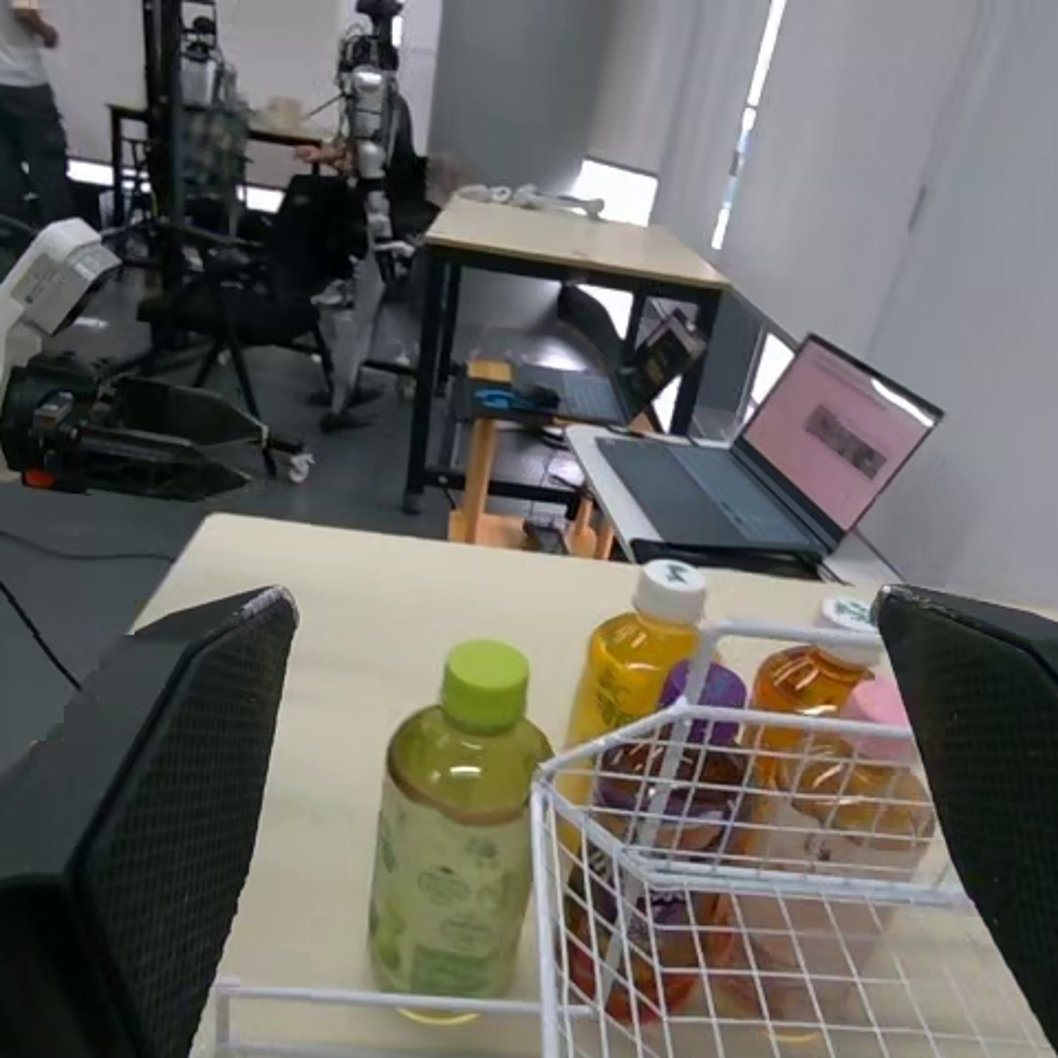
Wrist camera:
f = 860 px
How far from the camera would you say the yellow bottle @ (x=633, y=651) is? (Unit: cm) 38.6 centimetres
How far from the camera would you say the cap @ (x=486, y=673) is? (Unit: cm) 30.7 centimetres
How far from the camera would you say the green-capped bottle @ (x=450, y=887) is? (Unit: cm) 31.4 centimetres
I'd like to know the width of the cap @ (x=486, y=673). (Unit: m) 0.029 metres
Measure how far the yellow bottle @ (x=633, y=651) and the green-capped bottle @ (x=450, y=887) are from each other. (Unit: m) 0.130 metres
